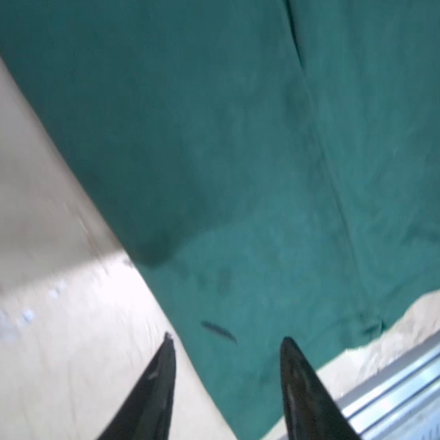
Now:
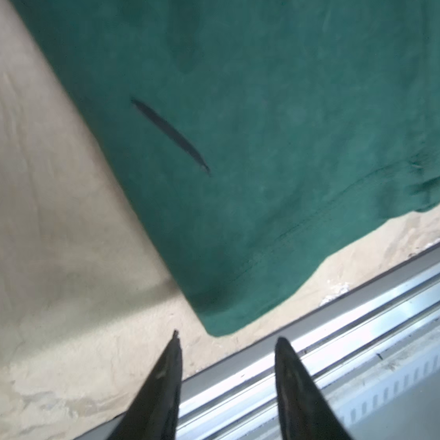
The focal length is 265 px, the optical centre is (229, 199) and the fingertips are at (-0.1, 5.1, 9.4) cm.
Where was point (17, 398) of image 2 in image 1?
out of view
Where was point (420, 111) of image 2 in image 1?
[358, 289]
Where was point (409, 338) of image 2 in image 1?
[389, 429]
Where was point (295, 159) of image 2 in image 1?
[285, 323]
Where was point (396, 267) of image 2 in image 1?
[368, 379]
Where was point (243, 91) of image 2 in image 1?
[254, 298]
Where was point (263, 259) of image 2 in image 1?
[271, 388]
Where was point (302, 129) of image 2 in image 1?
[288, 308]
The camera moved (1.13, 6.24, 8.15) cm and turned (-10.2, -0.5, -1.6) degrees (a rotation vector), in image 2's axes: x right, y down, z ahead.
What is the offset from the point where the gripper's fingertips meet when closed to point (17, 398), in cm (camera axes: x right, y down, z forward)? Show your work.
Match in image 1: out of view, so can't triangulate
Depth by eye ~ 10.9 cm
Right of the camera ~ -8.7 cm
Down from the camera ~ 7.7 cm
Offset = (right, down, depth) - fingertips = (-8.7, 7.7, 10.9) - (-0.1, 5.1, 9.4) = (-8.6, 2.6, 1.5) cm
Between the fingers? no
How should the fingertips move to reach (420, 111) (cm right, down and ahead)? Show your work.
Match in image 1: (358, 289)
Lens distortion: small, but non-square pixels can throw off triangulation
Depth by eye ~ 11.4 cm
Right of the camera ~ 8.3 cm
Down from the camera ~ -3.5 cm
Offset = (right, down, depth) - fingertips = (8.3, -3.5, 11.4) - (-0.1, 5.1, 9.4) = (8.4, -8.6, 2.0) cm
Between the fingers? no
